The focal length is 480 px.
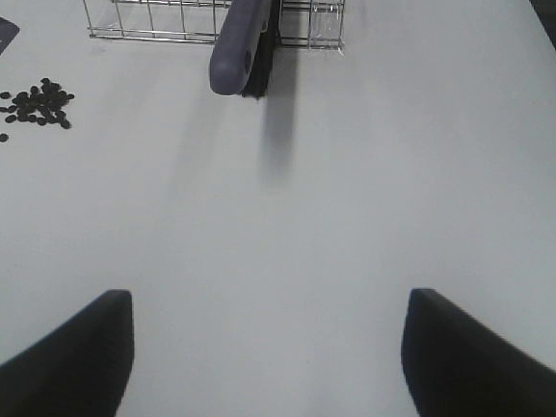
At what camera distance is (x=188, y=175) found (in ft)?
1.44

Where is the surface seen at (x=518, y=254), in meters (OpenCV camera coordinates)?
(0.196, 0.038, 0.401)

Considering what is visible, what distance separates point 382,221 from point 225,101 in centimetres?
20.9

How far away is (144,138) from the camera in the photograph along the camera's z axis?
46.5 centimetres

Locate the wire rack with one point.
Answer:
(162, 13)

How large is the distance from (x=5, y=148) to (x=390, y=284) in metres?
0.37

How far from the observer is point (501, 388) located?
7.9 cm

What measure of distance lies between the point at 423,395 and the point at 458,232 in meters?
0.33

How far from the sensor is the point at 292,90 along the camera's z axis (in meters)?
0.52

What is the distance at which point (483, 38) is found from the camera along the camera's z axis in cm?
58.8

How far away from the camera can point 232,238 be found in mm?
399

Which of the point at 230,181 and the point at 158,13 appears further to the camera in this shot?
the point at 158,13

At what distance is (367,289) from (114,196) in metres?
0.23

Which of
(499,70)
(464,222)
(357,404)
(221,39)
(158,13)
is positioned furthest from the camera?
(158,13)

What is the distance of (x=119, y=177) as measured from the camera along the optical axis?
17.07 inches

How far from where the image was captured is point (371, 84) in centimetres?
52.8

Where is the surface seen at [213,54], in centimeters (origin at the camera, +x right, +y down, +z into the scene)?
(-4.6, -11.0, 34.1)

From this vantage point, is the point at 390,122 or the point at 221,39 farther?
the point at 390,122
